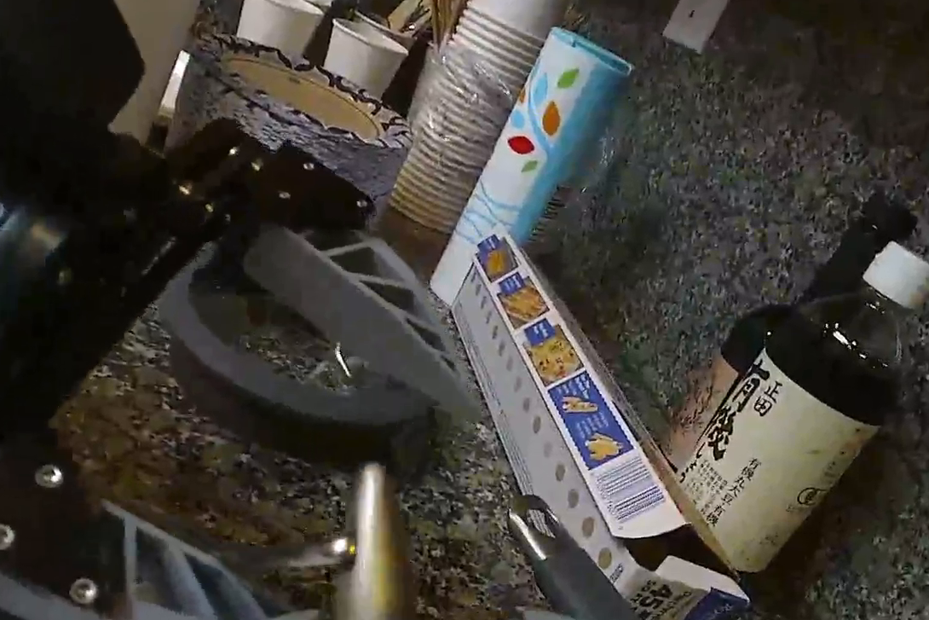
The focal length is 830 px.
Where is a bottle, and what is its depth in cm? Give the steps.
Position in the image: (785, 432)
Edges: (754, 359), (867, 440)
Span in the image = sqrt((867 - 754)^2 + (440 - 359)^2) = 139 px
Real span: about 6.6 cm
Depth = focal length * real span / span in the image = 830 * 6.6 / 139 = 39.4 cm
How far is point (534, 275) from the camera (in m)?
0.533
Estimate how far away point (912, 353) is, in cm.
45.5
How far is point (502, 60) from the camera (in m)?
0.695
